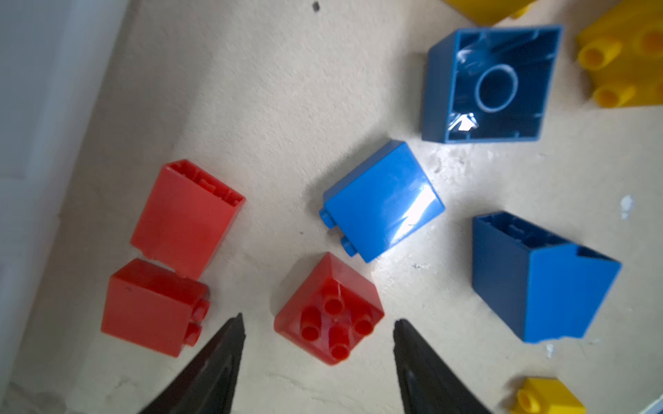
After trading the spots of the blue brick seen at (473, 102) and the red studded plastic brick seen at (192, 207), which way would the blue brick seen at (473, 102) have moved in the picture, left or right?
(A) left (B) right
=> A
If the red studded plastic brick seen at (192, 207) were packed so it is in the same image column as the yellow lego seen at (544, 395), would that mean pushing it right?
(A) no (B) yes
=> B
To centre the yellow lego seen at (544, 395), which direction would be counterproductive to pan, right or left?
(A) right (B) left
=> B
